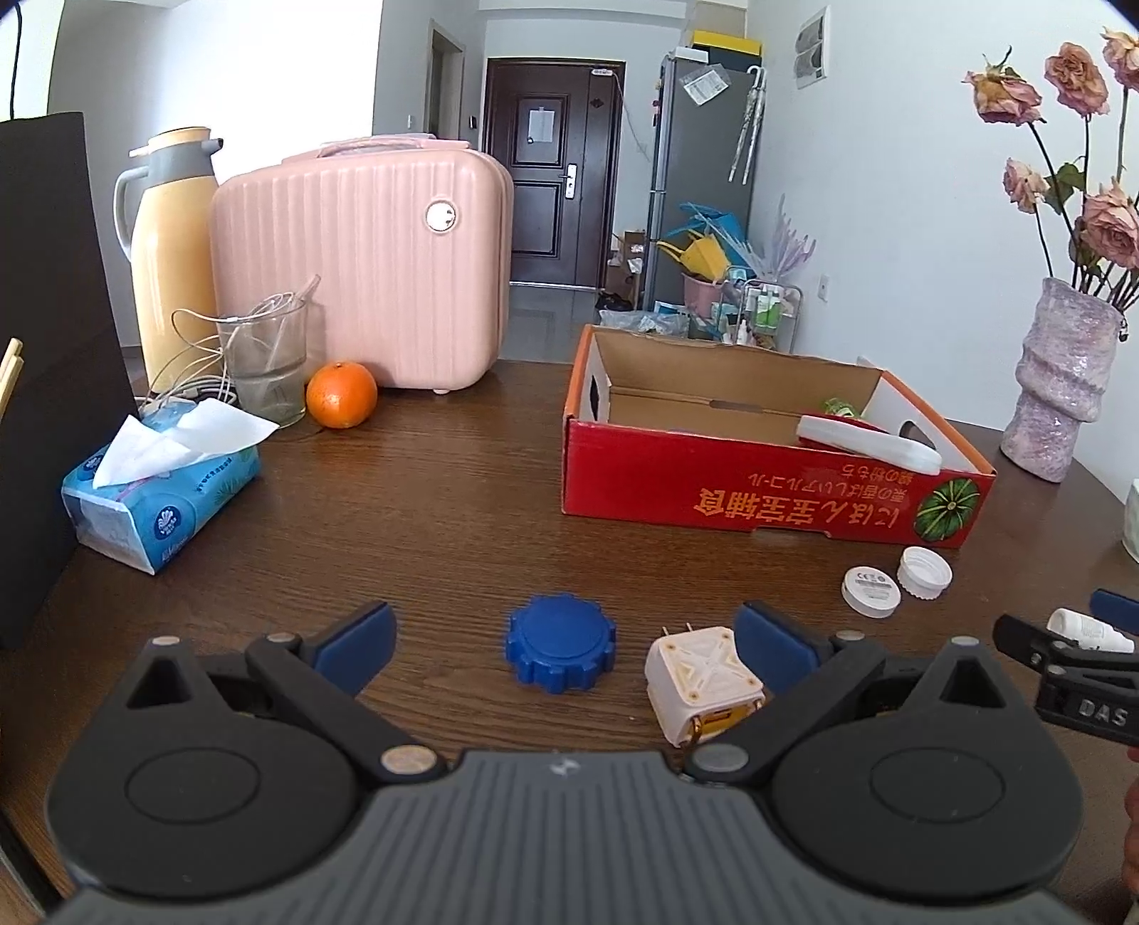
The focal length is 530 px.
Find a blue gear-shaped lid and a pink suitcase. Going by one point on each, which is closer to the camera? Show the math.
Blue gear-shaped lid: pixel (559, 640), depth ≈ 24.0 cm
Pink suitcase: pixel (401, 223), depth ≈ 41.0 cm
Comparison: 24.0 < 41.0
Answer: blue gear-shaped lid
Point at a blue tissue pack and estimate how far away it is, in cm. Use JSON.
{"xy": [140, 525], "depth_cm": 24.3}
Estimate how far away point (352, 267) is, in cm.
43.1
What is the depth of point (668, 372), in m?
0.524
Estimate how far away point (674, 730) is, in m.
0.202
